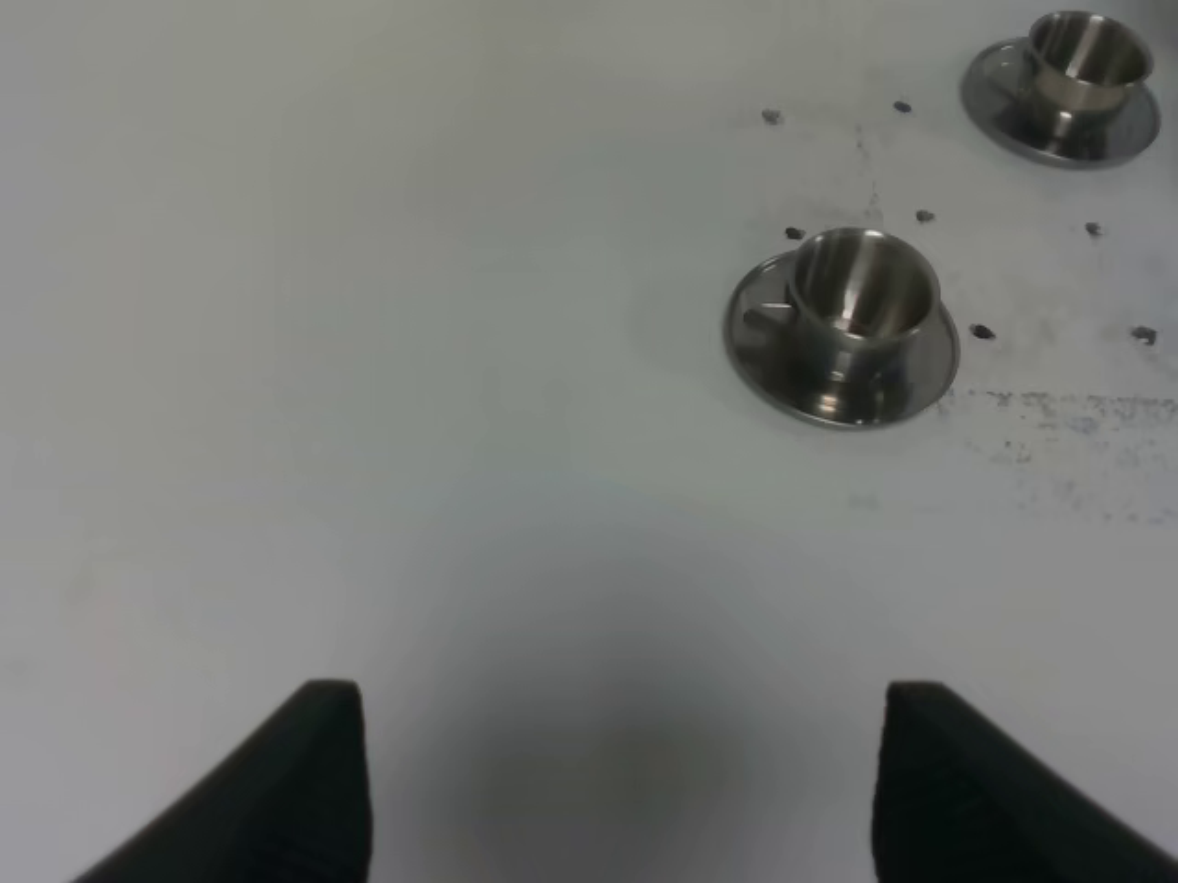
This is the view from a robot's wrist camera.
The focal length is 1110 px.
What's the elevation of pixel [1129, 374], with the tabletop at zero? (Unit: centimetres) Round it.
Pixel [1129, 374] is 0 cm above the tabletop.
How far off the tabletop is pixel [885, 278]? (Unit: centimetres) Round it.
Relative to the tabletop, the height of pixel [885, 278] is 3 cm.
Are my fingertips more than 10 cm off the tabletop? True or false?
true
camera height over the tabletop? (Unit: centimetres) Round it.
The camera is 36 cm above the tabletop.
